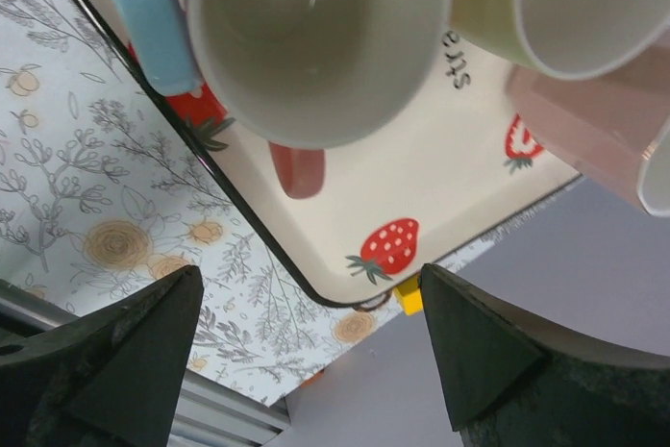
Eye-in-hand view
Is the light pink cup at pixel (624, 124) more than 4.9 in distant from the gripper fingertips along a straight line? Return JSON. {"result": true}
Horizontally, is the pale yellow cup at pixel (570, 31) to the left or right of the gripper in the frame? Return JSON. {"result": "right"}
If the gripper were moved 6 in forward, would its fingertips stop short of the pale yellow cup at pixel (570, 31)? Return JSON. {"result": false}
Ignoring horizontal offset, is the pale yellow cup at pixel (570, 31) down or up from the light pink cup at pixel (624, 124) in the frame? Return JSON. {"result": "up"}
